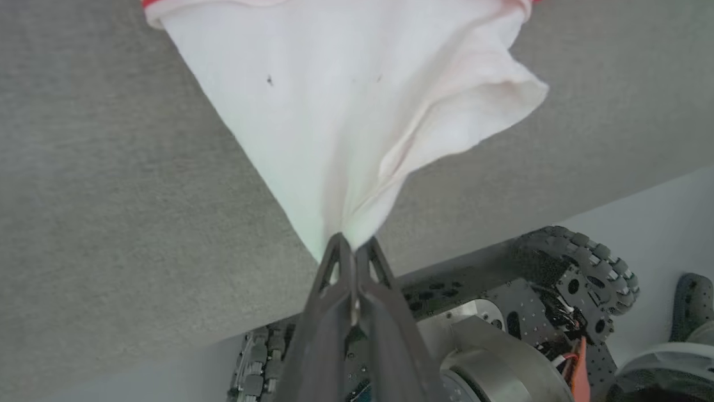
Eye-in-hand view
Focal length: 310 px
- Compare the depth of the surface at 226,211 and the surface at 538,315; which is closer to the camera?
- The surface at 226,211 is nearer.
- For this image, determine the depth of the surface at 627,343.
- 0.725 m, roughly.
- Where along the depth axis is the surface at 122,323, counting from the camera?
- Depth: 0.154 m.
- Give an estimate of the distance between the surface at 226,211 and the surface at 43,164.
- It's about 0.078 m.
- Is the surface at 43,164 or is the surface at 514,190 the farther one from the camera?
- That would be the surface at 514,190.
